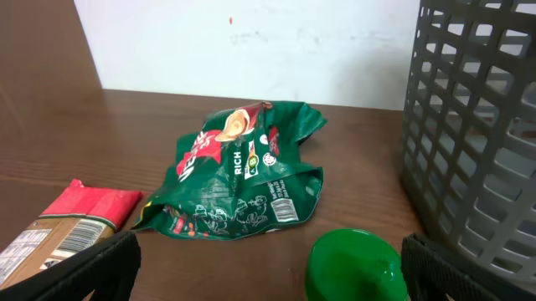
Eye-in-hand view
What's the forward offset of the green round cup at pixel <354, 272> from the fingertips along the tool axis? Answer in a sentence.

The gripper's remaining advance to be level with the green round cup at pixel <354, 272> is 55 millimeters.

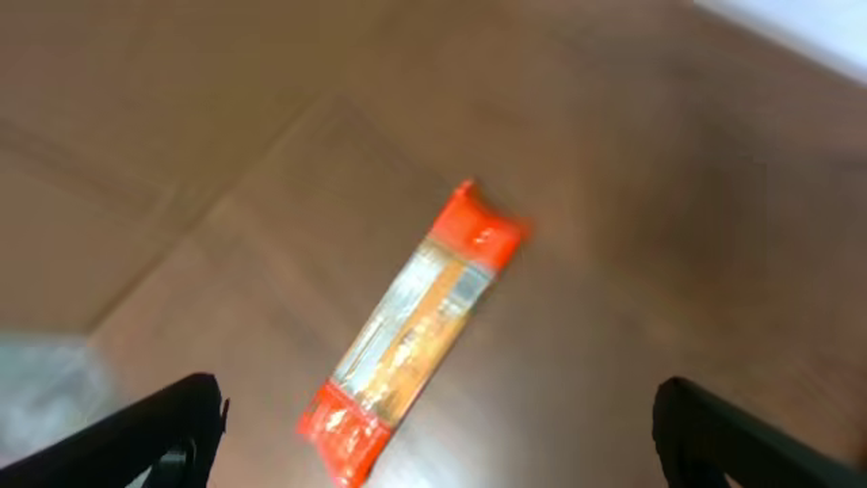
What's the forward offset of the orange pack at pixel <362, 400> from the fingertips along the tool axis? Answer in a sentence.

The gripper's remaining advance to be level with the orange pack at pixel <362, 400> is 250 millimeters.

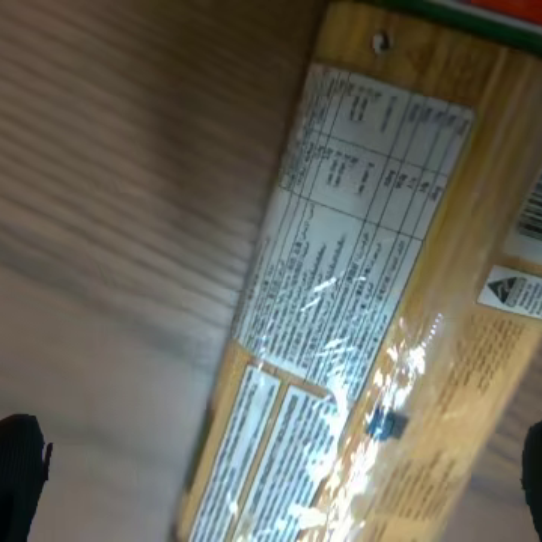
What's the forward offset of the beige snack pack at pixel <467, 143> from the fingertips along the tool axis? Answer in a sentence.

The gripper's remaining advance to be level with the beige snack pack at pixel <467, 143> is 48 millimeters.

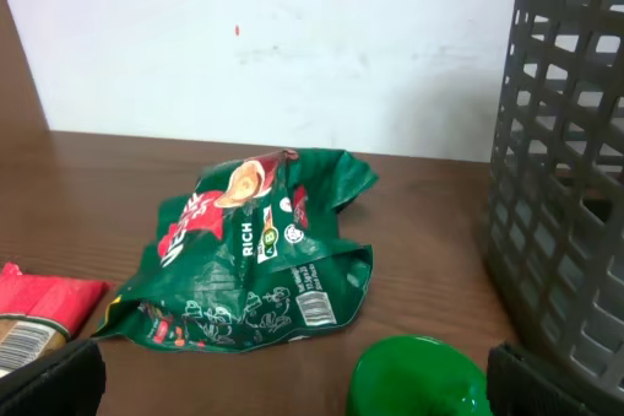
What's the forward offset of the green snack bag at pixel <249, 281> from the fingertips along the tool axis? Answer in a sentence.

The gripper's remaining advance to be level with the green snack bag at pixel <249, 281> is 156 millimeters.

